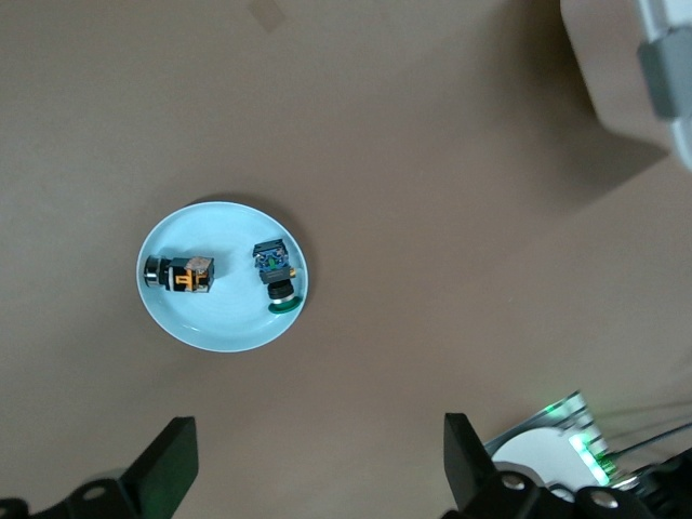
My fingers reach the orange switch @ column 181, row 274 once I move 17 cm to the left, 3 cm up and 28 cm forward.
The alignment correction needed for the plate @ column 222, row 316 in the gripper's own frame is 14 cm to the left and 3 cm down.
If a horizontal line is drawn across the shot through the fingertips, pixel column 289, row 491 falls below it.
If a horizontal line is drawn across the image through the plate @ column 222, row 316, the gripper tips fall below it.
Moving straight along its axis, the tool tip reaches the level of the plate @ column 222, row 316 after 34 cm.
